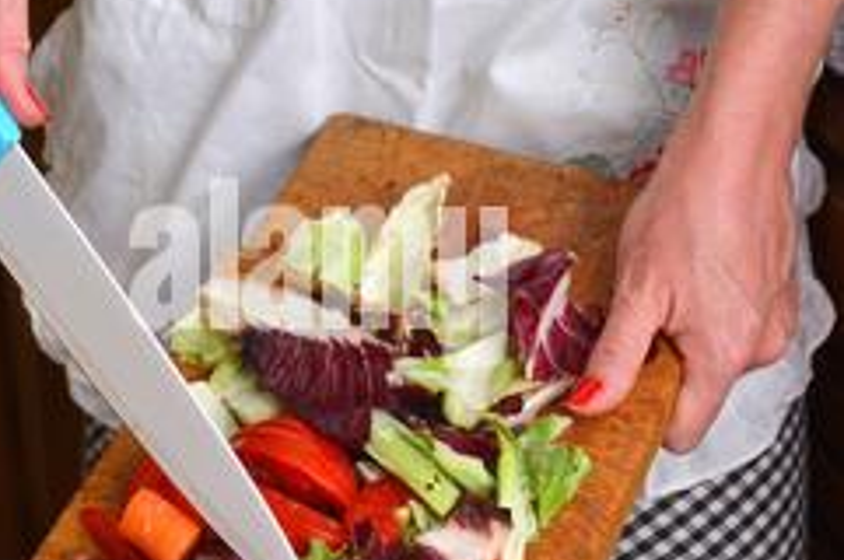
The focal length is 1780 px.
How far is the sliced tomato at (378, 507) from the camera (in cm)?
86.2
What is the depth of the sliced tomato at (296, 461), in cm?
86.6
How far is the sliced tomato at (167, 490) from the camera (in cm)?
86.6
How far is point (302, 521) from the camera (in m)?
0.85
